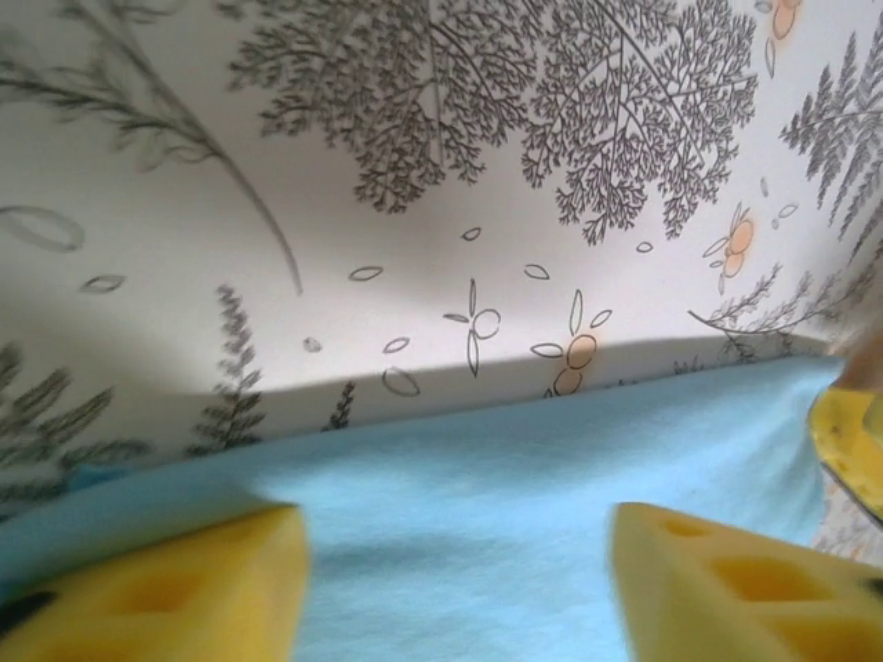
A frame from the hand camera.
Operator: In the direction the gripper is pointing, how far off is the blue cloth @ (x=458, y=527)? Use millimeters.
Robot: 12mm along the approach axis.
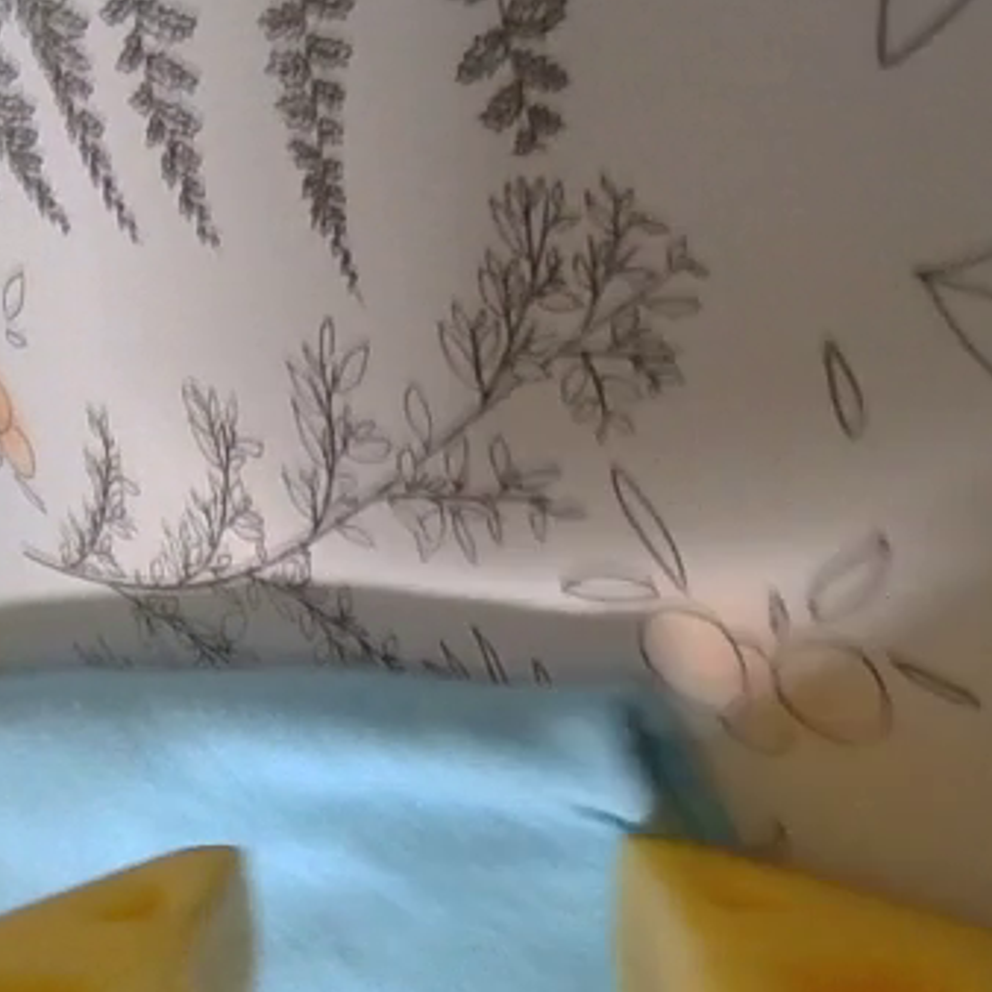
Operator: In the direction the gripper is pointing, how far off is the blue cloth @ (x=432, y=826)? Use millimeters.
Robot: 16mm along the approach axis.
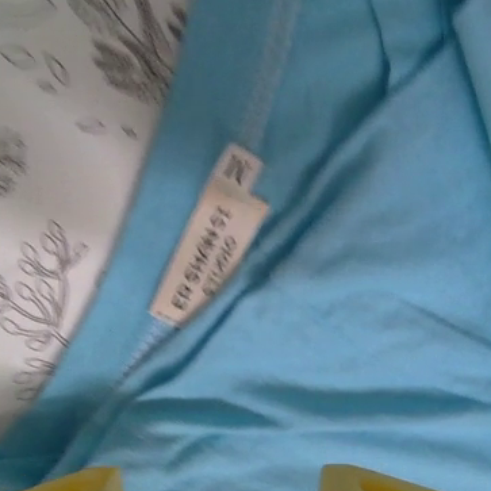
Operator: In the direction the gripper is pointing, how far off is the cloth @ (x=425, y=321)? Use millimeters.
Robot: 66mm along the approach axis.
